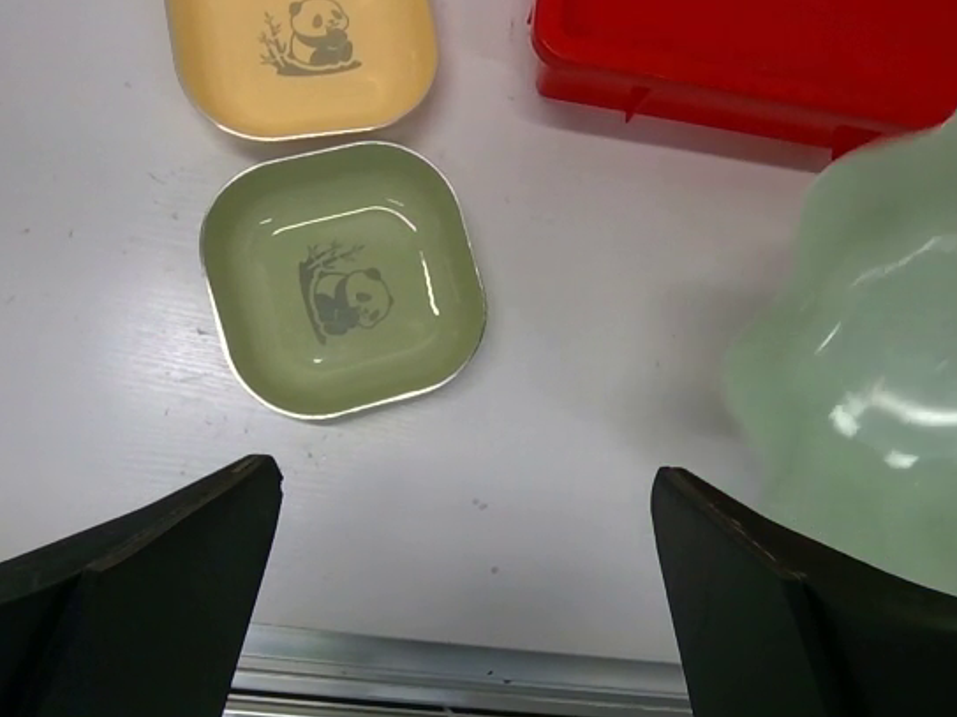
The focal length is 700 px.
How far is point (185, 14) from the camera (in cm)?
38.3
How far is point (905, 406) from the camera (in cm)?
31.7
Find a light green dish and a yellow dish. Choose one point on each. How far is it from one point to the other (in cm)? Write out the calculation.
Light green dish: pixel (342, 275), depth ≈ 40.6 cm
Yellow dish: pixel (284, 51), depth ≈ 40.6 cm
Difference in the image plane ≈ 13.7 cm
Depth difference = 40.6 − 40.6 = 0.0 cm
Total distance = √(difference in the image plane² + depth difference²) = √(13.7² + 0.0²) = 13.7 cm
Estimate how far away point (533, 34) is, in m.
0.36
